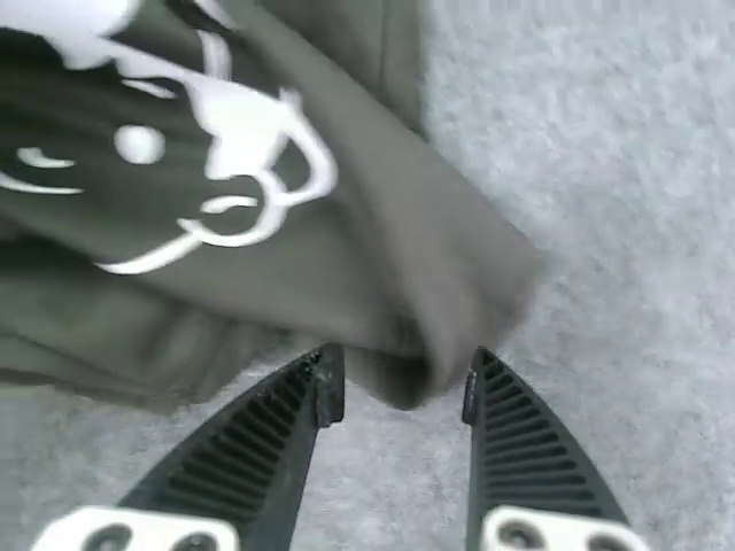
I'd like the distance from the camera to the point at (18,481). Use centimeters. roughly 17.7 cm
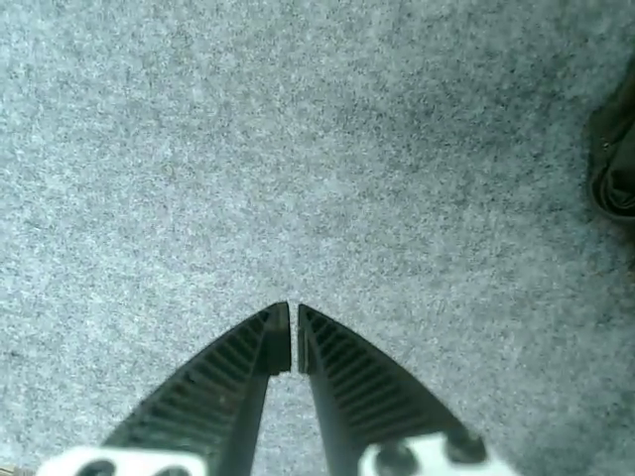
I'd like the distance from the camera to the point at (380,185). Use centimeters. roughly 22.0 cm
